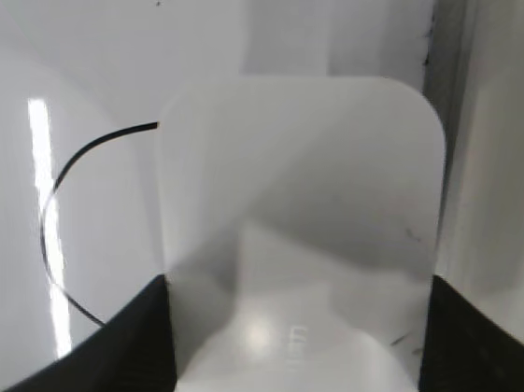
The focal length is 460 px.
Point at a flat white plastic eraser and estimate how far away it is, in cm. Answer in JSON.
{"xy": [299, 234], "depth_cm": 10.0}
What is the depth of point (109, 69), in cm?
16.2
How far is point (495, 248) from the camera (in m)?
0.173
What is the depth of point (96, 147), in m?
0.171
